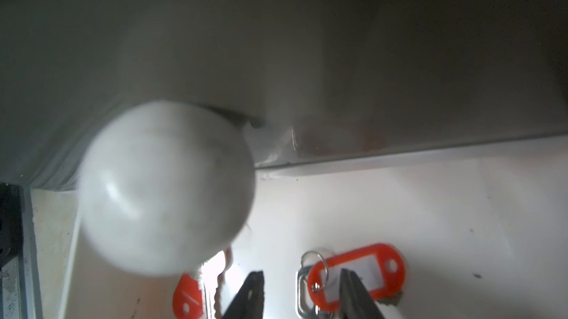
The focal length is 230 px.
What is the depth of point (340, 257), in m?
0.126
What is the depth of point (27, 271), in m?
0.278
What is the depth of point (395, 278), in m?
0.117
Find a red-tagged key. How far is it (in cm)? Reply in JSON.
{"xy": [376, 263], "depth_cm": 12.0}
